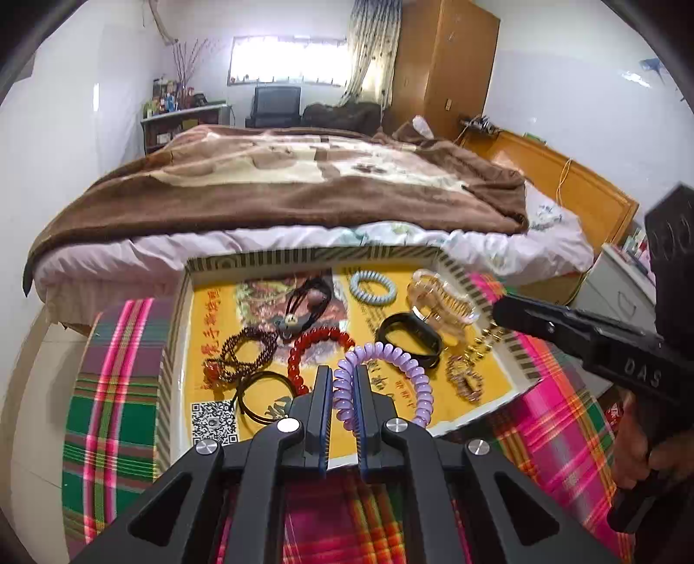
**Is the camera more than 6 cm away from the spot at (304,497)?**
yes

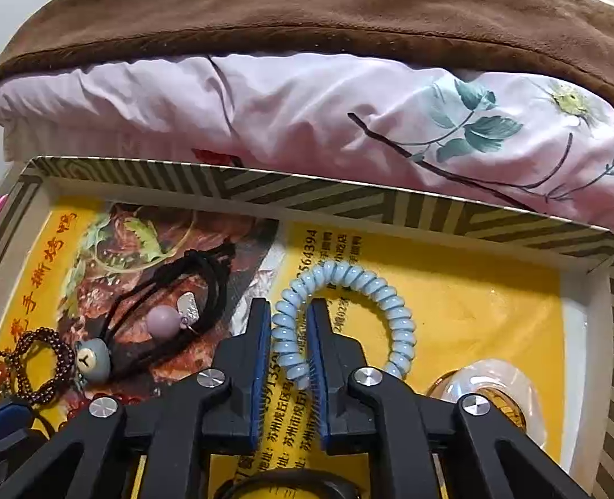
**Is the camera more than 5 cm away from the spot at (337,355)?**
yes

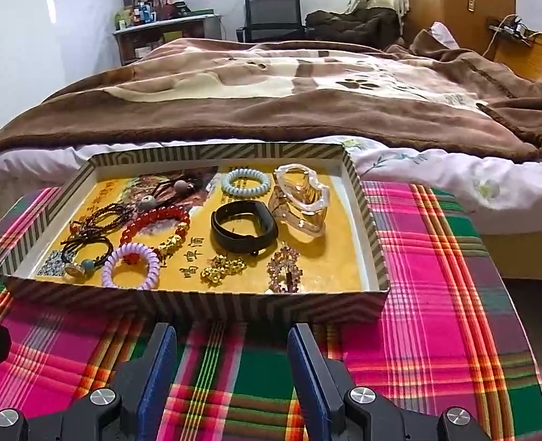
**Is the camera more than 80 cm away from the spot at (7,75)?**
yes

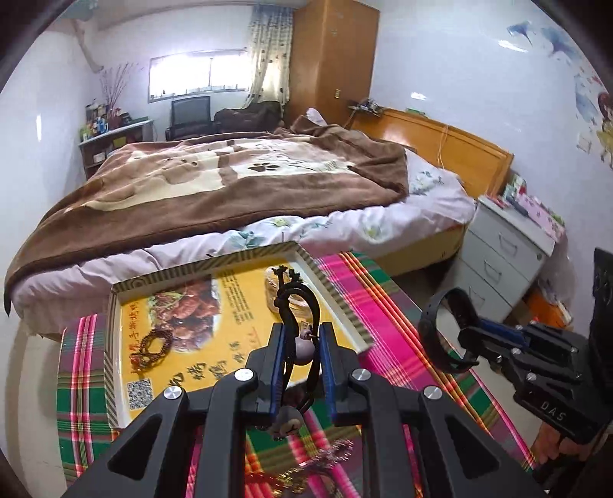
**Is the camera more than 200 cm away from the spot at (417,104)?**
no

